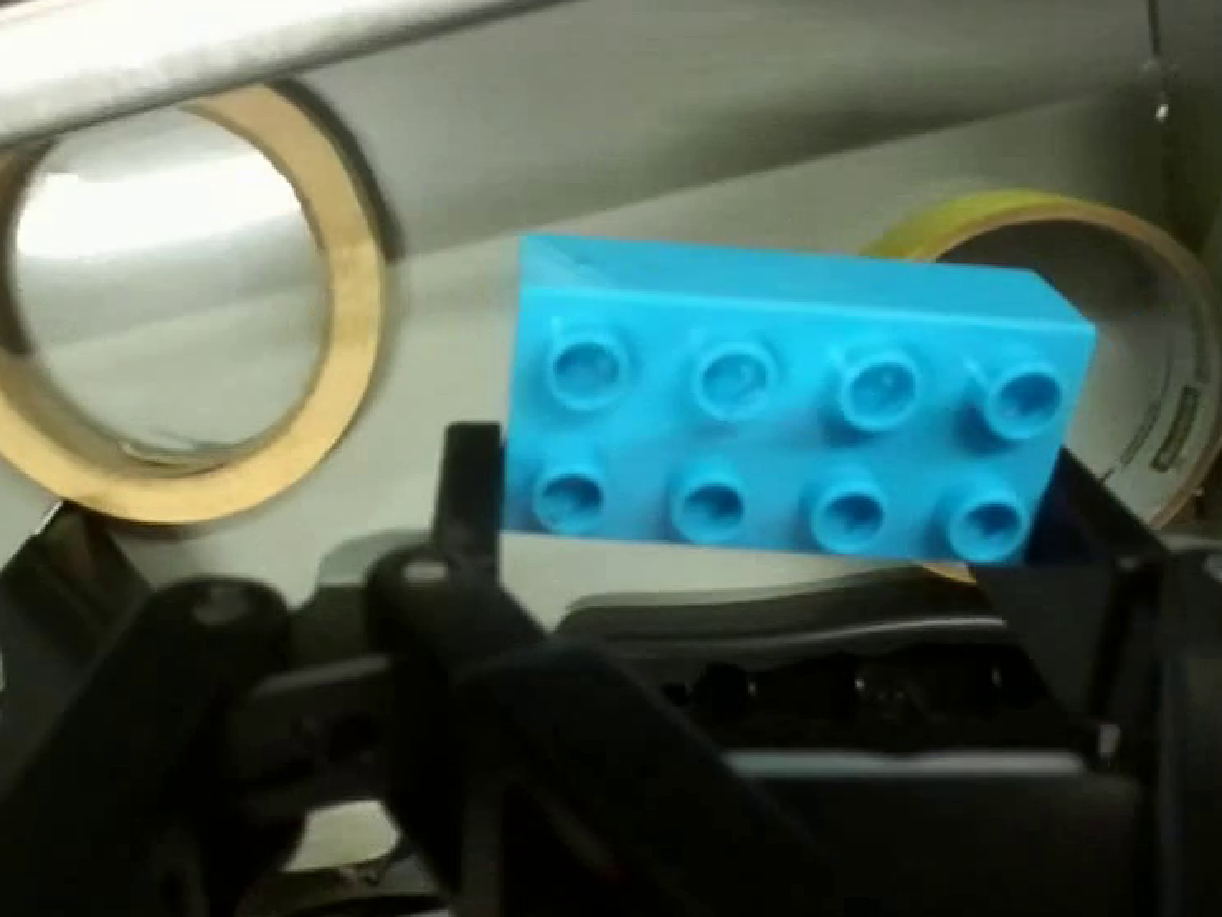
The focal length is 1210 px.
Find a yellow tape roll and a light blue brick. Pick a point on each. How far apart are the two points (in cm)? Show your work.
Yellow tape roll: at (1189, 351), depth: about 25.6 cm
Light blue brick: at (793, 410), depth: about 14.6 cm
Difference across the image: about 10.9 cm
Depth difference = 25.6 - 14.6 = 11.0 cm
Total distance = sqrt(difference across the image^2 + depth difference^2) = sqrt(10.9^2 + 11.0^2) = 15.5 cm
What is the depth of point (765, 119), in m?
0.29
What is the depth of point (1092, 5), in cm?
27.0
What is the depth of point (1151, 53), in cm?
27.1
